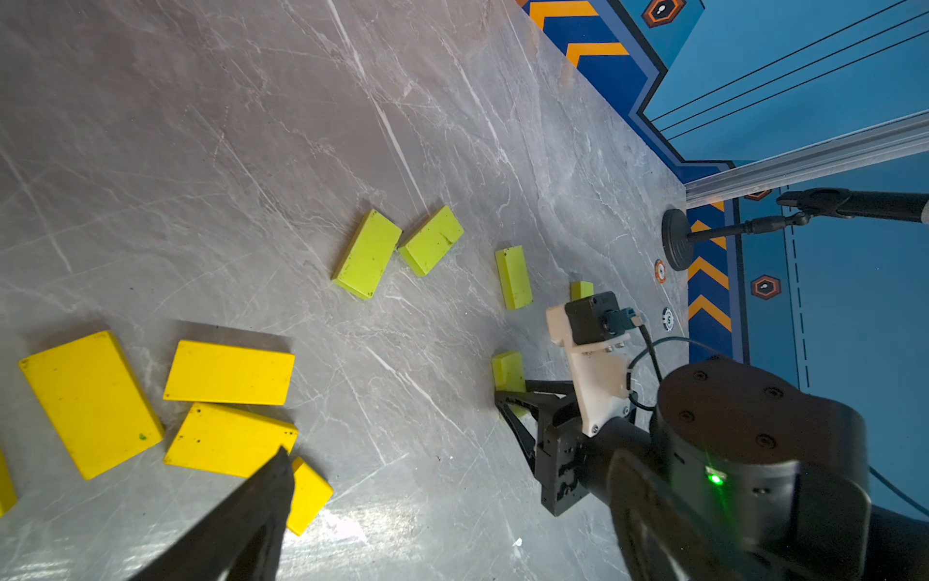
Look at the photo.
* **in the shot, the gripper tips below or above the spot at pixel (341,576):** above
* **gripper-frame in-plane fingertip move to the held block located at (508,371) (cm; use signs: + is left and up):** (-5.4, -12.7)
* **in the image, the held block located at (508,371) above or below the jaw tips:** above
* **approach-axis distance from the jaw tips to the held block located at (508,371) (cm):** 18.8
